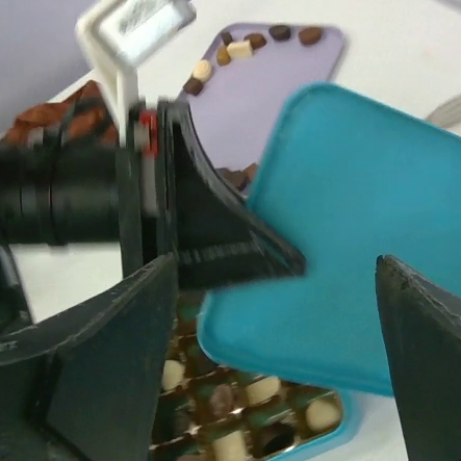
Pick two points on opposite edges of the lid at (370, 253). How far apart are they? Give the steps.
Real size ~ 18.4 cm
Opposite edges: (318, 384), (423, 121)
Apparent size = sqrt((423 - 318)**2 + (384 - 121)**2) = 283 px
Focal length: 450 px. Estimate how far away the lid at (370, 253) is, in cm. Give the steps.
Depth = focal length * real size / apparent size = 450 * 18.4 / 283 = 29.3 cm
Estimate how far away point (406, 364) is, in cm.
11.2
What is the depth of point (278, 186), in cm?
25.9
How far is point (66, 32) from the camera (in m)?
0.779
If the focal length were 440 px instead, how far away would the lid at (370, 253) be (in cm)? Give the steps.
Depth = focal length * real size / apparent size = 440 * 18.4 / 283 = 28.6 cm
